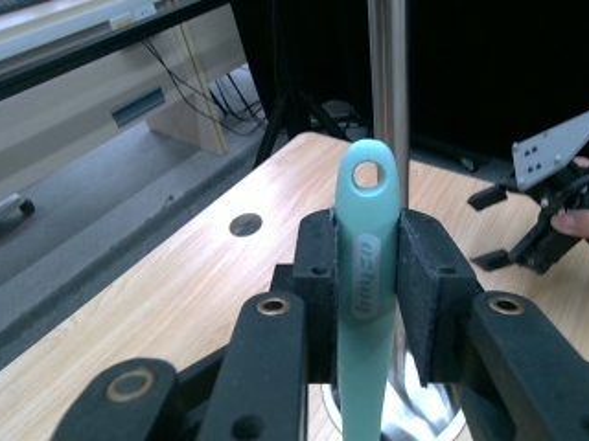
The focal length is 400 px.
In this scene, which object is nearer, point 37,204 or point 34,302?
point 34,302

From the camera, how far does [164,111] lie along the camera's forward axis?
1941 millimetres

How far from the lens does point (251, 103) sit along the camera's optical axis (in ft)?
6.898

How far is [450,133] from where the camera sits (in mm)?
1510

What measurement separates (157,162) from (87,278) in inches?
26.53

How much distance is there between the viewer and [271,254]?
54.3 cm

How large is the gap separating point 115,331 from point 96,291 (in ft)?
3.273

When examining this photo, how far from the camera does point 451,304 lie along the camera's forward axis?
7.5 cm

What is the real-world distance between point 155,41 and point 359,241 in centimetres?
159.7

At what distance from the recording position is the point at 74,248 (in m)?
1.554

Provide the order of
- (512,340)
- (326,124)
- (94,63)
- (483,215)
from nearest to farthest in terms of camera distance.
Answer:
(512,340) → (483,215) → (94,63) → (326,124)

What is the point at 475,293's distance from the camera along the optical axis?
0.074 metres

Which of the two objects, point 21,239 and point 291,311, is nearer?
point 291,311

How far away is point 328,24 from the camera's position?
1.610 m

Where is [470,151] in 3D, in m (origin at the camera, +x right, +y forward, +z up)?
(0.682, 1.494, 0.267)

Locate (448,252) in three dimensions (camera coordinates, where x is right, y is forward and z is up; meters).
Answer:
(0.033, 0.083, -0.007)

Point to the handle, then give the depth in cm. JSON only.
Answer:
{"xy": [365, 239], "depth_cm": 10.4}

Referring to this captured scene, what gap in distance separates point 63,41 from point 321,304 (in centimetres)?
146.7
